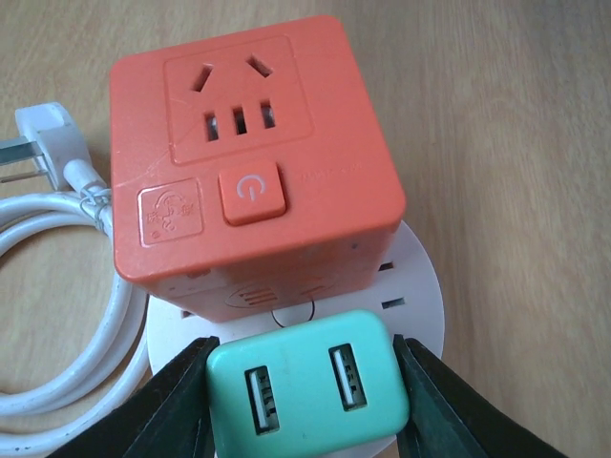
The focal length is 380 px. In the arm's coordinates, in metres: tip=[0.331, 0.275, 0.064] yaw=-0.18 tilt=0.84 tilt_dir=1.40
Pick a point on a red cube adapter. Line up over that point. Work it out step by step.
Red cube adapter: at (248, 163)
Spot straight below the gripper: (305, 359)
Error right in the picture: about -0.012 m
Error up in the picture: about 0.036 m
Picture right, in the arm's axes = (cos(yaw), sin(yaw)) = (cos(-0.18), sin(-0.18)) = (0.984, -0.179)
Picture up, in the arm's axes = (-sin(yaw), cos(yaw)) = (0.179, 0.984)
Move = error right * picture right + error up * picture up = -0.012 * (0.984, -0.179) + 0.036 * (0.179, 0.984) = (-0.005, 0.038) m
Target = tip + move = (0.331, 0.275) + (-0.005, 0.038) = (0.326, 0.313) m
Distance to move = sqrt((-0.005)^2 + 0.038^2) = 0.038 m
Lined up to begin with (within 0.02 m)? 0.038 >= 0.02, so no
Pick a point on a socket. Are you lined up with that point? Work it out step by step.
Socket: at (420, 287)
Spot straight below the gripper: (305, 359)
Error right in the picture: about 0.037 m
Error up in the picture: about 0.023 m
Picture right, in the arm's axes = (cos(yaw), sin(yaw)) = (cos(-0.18), sin(-0.18)) = (0.984, -0.179)
Picture up, in the arm's axes = (-sin(yaw), cos(yaw)) = (0.179, 0.984)
Move = error right * picture right + error up * picture up = 0.037 * (0.984, -0.179) + 0.023 * (0.179, 0.984) = (0.041, 0.016) m
Target = tip + move = (0.331, 0.275) + (0.041, 0.016) = (0.372, 0.291) m
Distance to move = sqrt(0.041^2 + 0.016^2) = 0.044 m
Lined up (within 0.02 m)? 0.044 >= 0.02, so no
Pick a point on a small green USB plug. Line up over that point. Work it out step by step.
Small green USB plug: at (307, 395)
Spot straight below the gripper: (305, 359)
Error right in the picture: about 0.000 m
Error up in the picture: about -0.008 m
Picture right, in the arm's axes = (cos(yaw), sin(yaw)) = (cos(-0.18), sin(-0.18)) = (0.984, -0.179)
Picture up, in the arm's axes = (-sin(yaw), cos(yaw)) = (0.179, 0.984)
Move = error right * picture right + error up * picture up = 0.000 * (0.984, -0.179) + (-0.008) * (0.179, 0.984) = (-0.001, -0.008) m
Target = tip + move = (0.331, 0.275) + (-0.001, -0.008) = (0.330, 0.267) m
Distance to move = sqrt((-0.001)^2 + (-0.008)^2) = 0.008 m
Lined up to begin with (within 0.02 m)? 0.008 < 0.02, so yes
